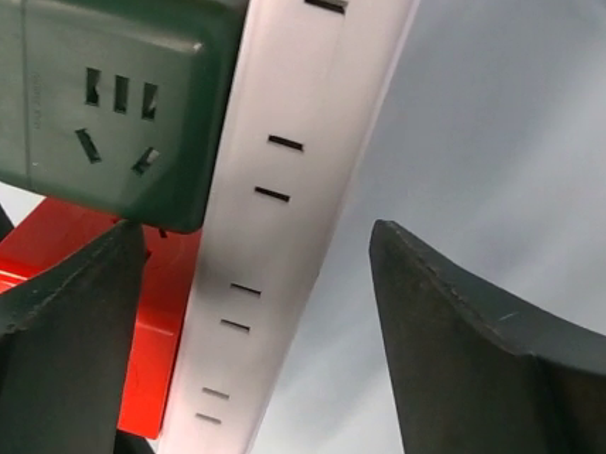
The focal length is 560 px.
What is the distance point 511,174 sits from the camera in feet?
0.864

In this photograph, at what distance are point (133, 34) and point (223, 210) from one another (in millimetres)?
47

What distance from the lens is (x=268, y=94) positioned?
0.409 feet

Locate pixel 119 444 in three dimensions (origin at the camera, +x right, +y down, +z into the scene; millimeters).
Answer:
(-113, 134, 331)

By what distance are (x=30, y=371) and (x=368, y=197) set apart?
22.2cm

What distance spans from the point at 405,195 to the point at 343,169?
154 millimetres

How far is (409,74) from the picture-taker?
0.924 feet

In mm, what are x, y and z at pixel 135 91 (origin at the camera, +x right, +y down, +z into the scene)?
(-40, -32, 129)

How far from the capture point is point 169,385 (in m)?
0.176

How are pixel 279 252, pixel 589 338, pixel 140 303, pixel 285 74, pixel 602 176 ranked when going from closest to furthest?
pixel 589 338 < pixel 285 74 < pixel 279 252 < pixel 140 303 < pixel 602 176

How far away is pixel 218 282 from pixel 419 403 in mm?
62

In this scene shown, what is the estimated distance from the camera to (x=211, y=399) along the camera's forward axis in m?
0.172

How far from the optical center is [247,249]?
5.67 inches

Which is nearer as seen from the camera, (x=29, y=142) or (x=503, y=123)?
(x=29, y=142)

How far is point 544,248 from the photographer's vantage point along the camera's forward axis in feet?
0.844

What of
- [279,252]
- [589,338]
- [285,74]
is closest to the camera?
[589,338]

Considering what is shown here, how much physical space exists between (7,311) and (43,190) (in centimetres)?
7.0

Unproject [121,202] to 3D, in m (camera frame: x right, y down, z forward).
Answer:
(-0.049, -0.006, 0.145)

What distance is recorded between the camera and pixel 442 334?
103 mm

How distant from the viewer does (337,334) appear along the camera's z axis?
288 millimetres

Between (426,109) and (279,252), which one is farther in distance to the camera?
(426,109)

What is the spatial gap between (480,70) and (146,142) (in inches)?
7.51

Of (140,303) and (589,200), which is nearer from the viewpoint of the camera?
(140,303)
